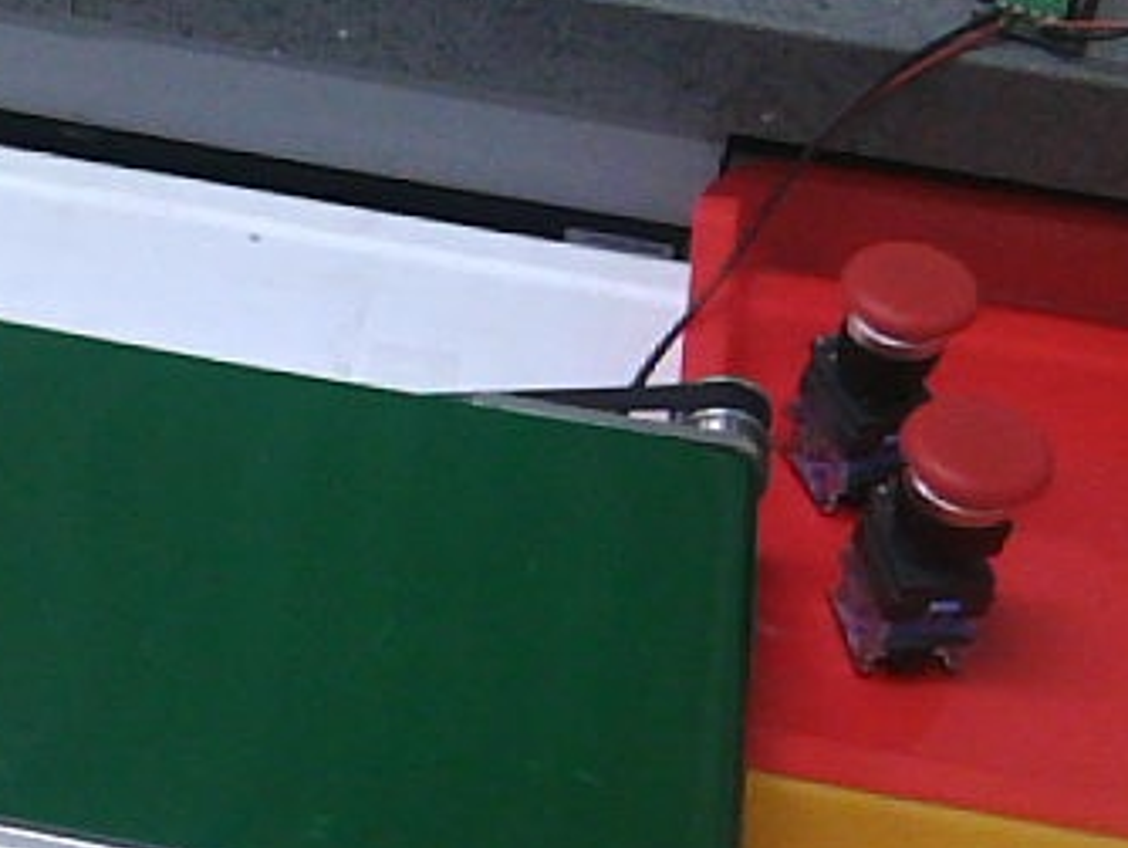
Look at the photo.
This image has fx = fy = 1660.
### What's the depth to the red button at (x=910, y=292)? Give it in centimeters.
45.9 cm

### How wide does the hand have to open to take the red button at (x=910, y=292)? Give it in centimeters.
3.7 cm

